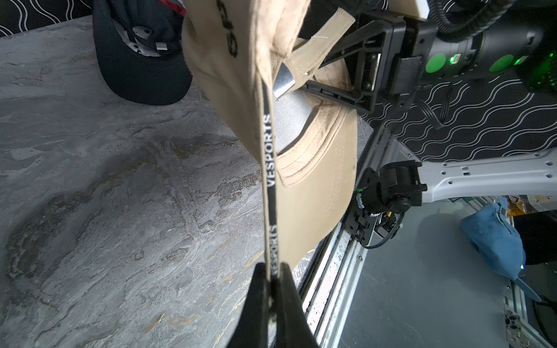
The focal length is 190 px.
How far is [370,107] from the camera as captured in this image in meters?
0.195

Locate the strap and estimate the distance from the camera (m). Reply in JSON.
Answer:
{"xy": [313, 51], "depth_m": 0.168}

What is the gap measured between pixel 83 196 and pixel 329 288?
17.90 inches

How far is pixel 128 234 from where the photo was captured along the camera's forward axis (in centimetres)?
30.7

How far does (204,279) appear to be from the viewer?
0.320m

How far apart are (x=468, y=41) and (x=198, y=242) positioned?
414 millimetres

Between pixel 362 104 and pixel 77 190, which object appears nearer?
pixel 362 104

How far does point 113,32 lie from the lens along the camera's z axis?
0.336m

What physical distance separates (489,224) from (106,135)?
2.947 feet

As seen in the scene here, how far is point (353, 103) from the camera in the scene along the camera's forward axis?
19.8 cm

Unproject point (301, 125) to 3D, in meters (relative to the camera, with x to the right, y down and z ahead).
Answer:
(0.029, -0.039, 0.209)

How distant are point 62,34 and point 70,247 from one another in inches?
15.98

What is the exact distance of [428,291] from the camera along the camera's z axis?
45.9 centimetres

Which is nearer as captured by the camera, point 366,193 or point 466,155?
point 366,193

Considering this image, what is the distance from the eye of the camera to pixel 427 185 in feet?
1.185

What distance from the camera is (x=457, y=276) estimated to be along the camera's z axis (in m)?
0.505

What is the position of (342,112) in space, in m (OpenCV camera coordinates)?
(0.078, -0.056, 0.222)

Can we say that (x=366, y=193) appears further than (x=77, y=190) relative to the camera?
Yes
